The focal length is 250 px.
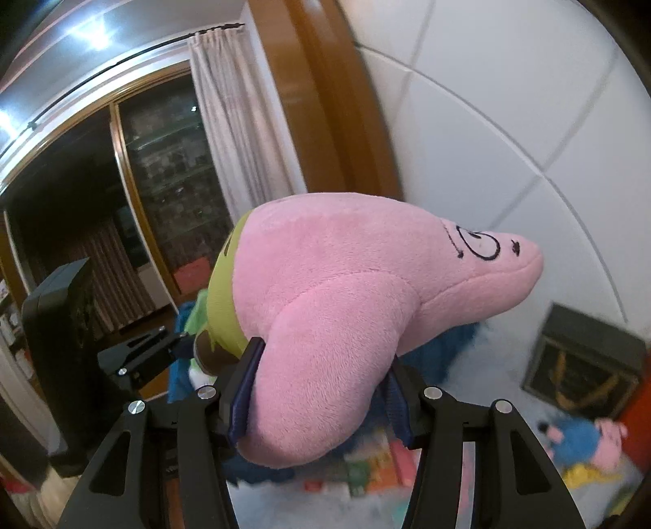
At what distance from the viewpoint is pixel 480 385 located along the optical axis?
1.510 feet

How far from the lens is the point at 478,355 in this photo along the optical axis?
0.54 m

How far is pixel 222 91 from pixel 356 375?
1.66 meters

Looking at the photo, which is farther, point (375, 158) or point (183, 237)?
point (183, 237)

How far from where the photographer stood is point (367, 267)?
10.4 cm

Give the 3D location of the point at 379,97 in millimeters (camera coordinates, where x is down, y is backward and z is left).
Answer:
(-553, -608, -181)

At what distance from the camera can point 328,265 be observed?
104 millimetres

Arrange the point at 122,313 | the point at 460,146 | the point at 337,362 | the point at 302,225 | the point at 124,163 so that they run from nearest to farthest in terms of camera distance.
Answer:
1. the point at 337,362
2. the point at 302,225
3. the point at 460,146
4. the point at 124,163
5. the point at 122,313

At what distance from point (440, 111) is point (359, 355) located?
25.75 inches

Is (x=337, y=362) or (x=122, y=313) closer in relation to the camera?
(x=337, y=362)

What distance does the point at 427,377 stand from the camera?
0.39 metres

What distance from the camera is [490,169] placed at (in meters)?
0.44

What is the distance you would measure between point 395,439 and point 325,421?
404 millimetres

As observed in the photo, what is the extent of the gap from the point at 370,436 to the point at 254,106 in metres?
1.72

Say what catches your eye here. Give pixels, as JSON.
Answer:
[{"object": "blue-and-pink pig plush", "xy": [586, 439]}, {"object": "dark framed box", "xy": [582, 366]}]

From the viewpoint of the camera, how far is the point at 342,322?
90mm

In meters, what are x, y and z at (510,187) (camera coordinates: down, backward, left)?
(-0.202, -0.415, -0.424)

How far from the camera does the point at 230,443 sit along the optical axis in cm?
6.4
